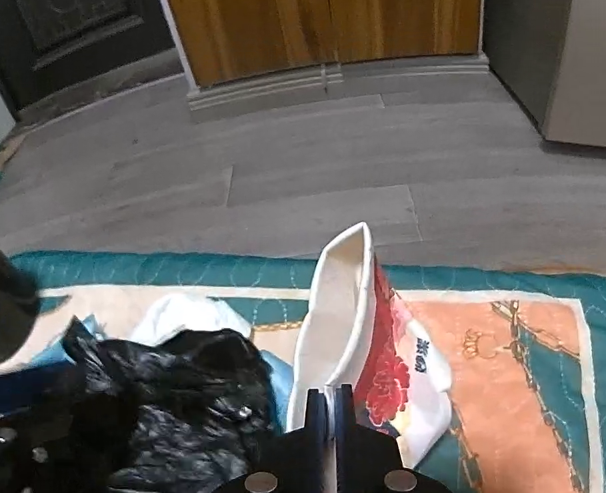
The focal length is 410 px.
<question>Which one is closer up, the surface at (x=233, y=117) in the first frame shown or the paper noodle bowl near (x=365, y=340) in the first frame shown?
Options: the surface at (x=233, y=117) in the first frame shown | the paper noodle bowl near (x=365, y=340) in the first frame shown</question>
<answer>the paper noodle bowl near (x=365, y=340) in the first frame shown</answer>
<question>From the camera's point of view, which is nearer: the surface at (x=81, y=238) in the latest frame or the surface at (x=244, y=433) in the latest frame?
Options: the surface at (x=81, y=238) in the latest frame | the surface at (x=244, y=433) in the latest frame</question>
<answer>the surface at (x=244, y=433) in the latest frame</answer>
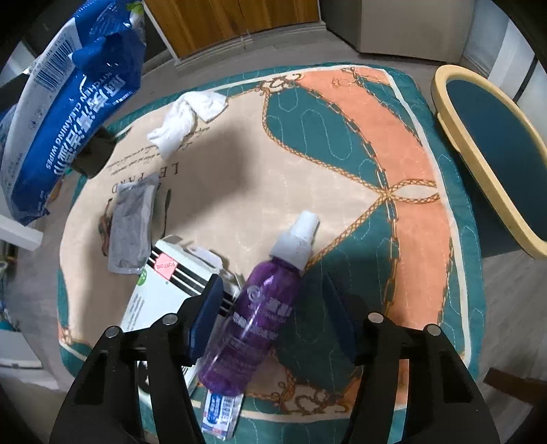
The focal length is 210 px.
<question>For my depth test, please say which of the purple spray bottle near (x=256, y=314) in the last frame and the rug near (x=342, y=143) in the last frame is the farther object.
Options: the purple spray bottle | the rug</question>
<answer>the rug</answer>
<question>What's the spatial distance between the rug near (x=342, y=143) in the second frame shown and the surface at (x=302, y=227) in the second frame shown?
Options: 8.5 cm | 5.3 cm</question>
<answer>8.5 cm</answer>
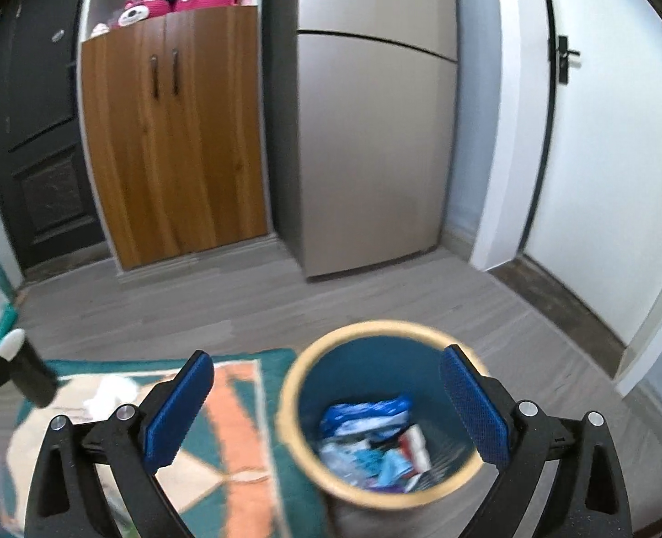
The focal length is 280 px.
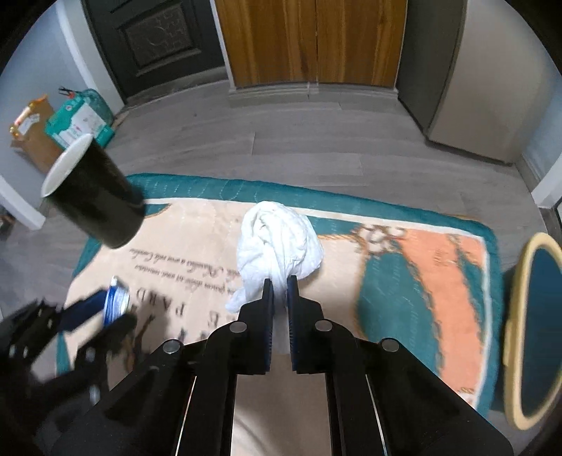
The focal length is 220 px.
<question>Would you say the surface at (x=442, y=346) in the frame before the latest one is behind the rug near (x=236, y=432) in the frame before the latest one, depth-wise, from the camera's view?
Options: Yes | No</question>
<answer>Yes</answer>
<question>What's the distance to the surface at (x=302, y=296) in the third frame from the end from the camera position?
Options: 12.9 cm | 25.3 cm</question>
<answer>12.9 cm</answer>
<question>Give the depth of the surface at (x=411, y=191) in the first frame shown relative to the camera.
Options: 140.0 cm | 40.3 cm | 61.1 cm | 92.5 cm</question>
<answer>61.1 cm</answer>
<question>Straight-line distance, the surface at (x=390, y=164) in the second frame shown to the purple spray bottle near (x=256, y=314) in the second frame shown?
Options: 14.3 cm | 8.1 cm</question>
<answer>14.3 cm</answer>
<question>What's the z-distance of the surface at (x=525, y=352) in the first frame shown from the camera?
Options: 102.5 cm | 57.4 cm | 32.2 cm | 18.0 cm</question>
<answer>18.0 cm</answer>
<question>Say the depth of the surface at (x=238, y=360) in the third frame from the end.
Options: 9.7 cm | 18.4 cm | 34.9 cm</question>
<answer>9.7 cm</answer>
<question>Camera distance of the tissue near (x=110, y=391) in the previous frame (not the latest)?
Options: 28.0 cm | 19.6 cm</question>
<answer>28.0 cm</answer>
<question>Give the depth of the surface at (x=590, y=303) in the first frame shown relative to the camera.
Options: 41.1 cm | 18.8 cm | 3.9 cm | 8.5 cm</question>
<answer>18.8 cm</answer>
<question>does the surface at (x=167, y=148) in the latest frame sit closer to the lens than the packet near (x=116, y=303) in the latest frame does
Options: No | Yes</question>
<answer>No</answer>
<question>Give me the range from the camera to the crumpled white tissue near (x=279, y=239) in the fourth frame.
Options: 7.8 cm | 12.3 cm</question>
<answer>12.3 cm</answer>
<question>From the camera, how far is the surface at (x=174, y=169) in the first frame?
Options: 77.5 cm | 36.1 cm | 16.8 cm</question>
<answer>77.5 cm</answer>
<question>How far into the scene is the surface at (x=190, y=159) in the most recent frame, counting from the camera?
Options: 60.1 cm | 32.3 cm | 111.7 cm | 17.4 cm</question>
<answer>60.1 cm</answer>
